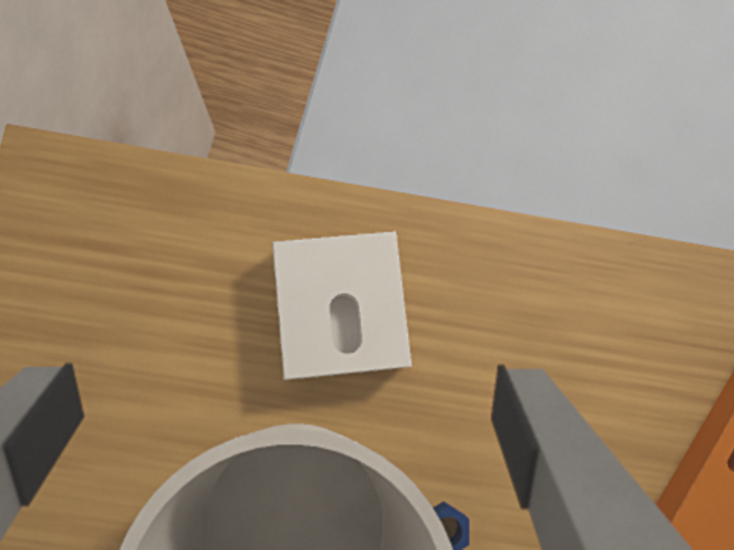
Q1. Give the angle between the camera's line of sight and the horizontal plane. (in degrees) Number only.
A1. 79

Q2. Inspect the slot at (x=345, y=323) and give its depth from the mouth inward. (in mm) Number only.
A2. 11

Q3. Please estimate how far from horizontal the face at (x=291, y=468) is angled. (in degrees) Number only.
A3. 0

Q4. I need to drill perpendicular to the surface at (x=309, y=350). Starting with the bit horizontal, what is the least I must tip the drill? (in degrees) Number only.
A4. 90

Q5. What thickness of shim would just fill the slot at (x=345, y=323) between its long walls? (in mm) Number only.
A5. 13

